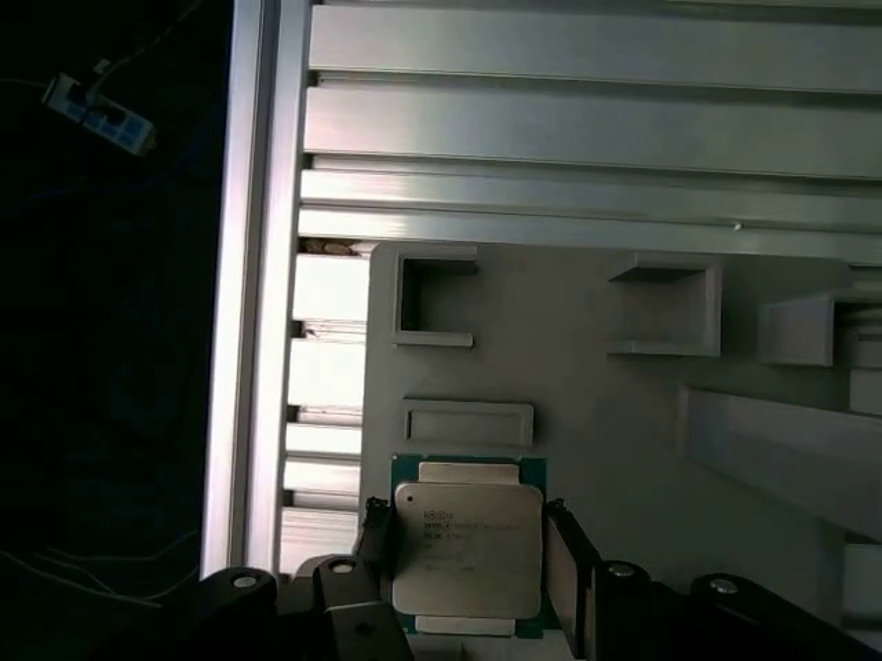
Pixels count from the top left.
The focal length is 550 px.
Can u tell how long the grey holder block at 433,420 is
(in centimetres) 6 centimetres
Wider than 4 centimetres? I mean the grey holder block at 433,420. no
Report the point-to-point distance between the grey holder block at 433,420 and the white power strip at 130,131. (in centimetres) 117 centimetres
